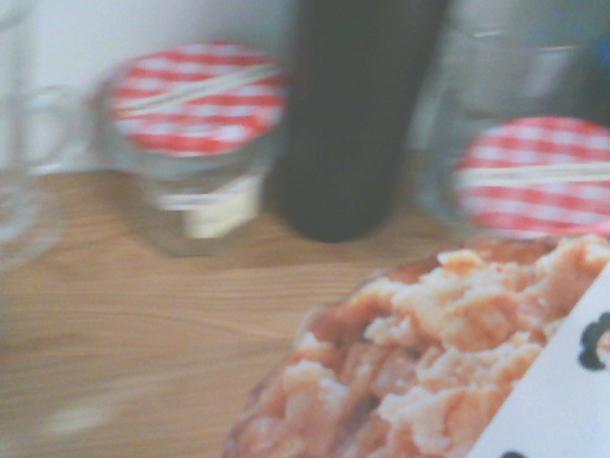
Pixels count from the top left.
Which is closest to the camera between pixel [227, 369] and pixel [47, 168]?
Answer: pixel [227, 369]
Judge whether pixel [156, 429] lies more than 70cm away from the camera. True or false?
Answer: false
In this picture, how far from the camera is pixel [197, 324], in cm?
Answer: approx. 45.5cm
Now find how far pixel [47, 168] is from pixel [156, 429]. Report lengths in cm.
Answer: approx. 20.3cm
